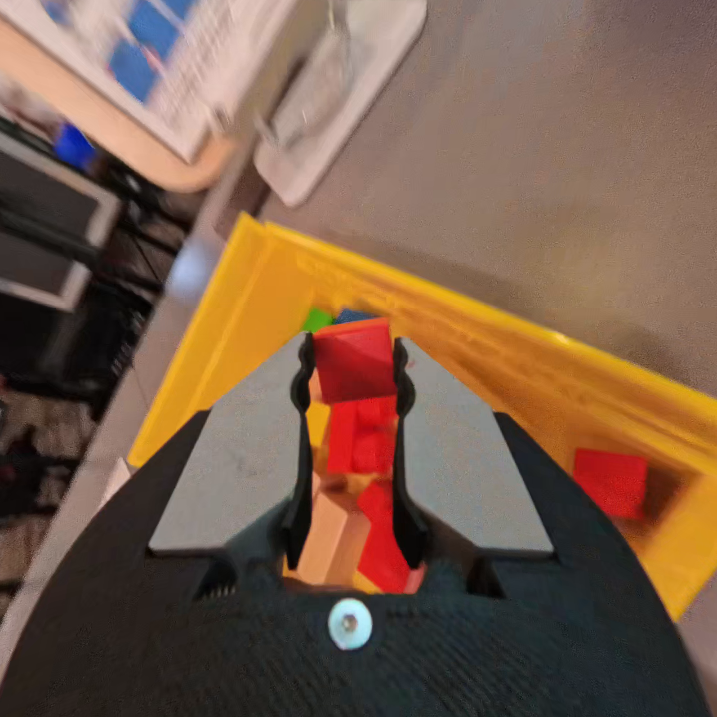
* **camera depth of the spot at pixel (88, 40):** 27.4 cm
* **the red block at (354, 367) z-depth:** 14.2 cm
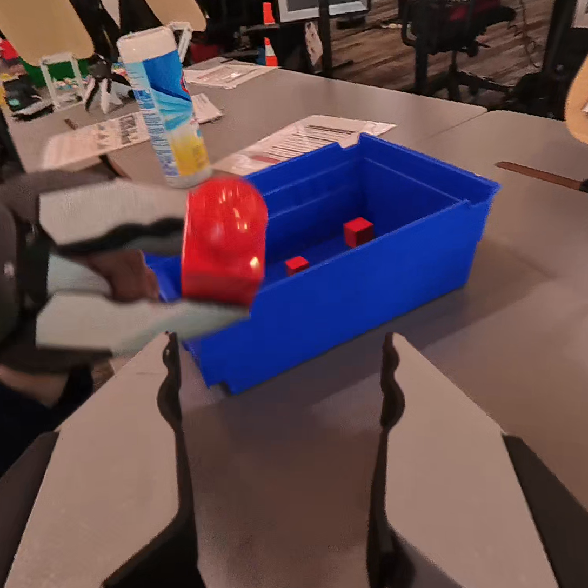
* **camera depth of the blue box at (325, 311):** 37.6 cm
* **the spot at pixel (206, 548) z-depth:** 27.0 cm
